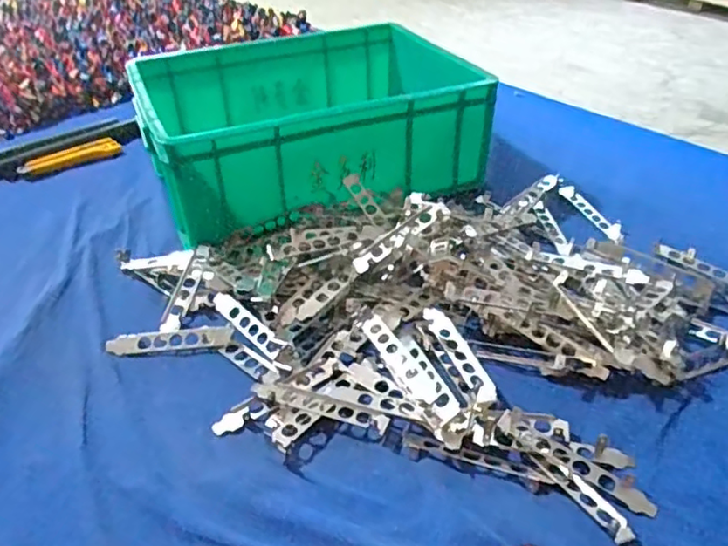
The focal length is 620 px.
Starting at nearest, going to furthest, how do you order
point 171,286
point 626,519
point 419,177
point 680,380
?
point 626,519, point 680,380, point 171,286, point 419,177

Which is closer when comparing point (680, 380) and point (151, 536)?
point (151, 536)

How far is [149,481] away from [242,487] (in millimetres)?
72

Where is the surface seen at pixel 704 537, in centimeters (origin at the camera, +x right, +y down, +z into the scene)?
(22.8, 17.8, 41.3)

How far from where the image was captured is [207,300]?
63.5cm

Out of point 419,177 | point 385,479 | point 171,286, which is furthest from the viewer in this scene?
point 419,177

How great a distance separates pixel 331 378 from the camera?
0.536 m

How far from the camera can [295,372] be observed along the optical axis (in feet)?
1.776

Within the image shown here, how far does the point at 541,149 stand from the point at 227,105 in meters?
0.474

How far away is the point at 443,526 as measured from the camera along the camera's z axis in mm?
421

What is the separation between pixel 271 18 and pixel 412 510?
1.316m

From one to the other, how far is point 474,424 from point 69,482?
31.2 cm

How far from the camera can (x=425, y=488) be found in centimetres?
44.8

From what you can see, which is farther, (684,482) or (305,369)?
(305,369)

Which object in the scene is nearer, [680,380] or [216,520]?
[216,520]

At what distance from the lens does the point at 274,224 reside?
0.714m

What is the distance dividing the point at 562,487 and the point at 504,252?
0.287 m

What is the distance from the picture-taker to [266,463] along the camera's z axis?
0.475 metres

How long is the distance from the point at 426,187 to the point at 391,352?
311mm

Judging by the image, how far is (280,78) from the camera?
93.1 cm

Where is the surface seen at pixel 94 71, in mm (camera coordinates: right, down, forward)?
(-514, -385, 1174)

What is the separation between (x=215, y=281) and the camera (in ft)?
2.120

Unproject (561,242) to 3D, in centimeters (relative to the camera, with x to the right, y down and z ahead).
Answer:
(22.4, -3.5, 69.9)
